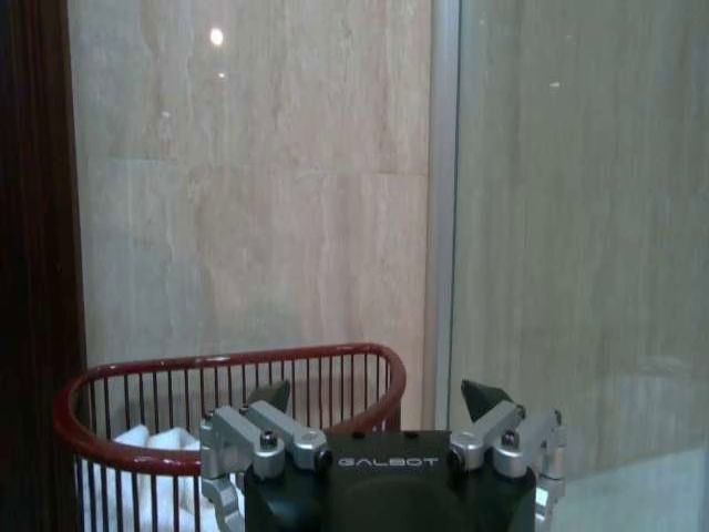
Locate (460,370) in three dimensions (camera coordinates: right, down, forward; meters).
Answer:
(0.164, 0.119, 0.574)

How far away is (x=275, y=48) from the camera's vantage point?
50.1 cm

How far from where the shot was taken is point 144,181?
46.6 cm

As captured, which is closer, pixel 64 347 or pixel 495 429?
pixel 495 429

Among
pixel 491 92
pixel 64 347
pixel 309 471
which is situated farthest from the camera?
pixel 491 92

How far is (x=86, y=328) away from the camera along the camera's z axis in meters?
0.458

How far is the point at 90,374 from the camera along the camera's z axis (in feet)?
1.382

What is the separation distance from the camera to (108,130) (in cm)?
45.0

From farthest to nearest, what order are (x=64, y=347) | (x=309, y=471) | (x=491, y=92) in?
(x=491, y=92)
(x=64, y=347)
(x=309, y=471)

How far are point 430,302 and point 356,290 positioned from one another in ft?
0.400

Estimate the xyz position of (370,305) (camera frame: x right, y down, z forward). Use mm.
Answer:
(21, 40, 572)

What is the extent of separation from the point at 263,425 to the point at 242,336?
39.6cm

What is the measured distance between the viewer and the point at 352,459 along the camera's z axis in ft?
0.423

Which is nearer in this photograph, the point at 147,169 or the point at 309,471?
the point at 309,471

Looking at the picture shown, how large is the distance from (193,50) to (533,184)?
0.508m

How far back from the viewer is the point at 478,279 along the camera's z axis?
0.567m

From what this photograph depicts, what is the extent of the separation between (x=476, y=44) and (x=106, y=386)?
0.611 meters

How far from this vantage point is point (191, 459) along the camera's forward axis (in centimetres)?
28.1

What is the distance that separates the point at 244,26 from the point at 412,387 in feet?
1.573

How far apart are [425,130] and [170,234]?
0.397m

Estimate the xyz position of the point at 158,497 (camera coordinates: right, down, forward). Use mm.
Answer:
(-166, 142, 299)

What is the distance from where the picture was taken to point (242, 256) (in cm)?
50.8
